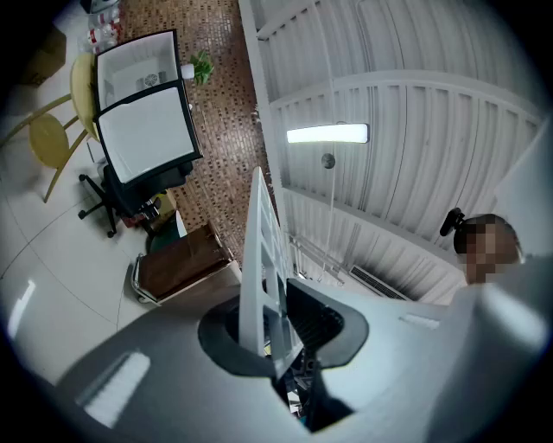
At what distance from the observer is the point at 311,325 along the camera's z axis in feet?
0.23

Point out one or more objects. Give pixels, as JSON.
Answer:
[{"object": "shelf", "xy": [262, 260]}, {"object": "fridge", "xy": [138, 82]}]

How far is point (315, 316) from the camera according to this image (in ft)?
0.21
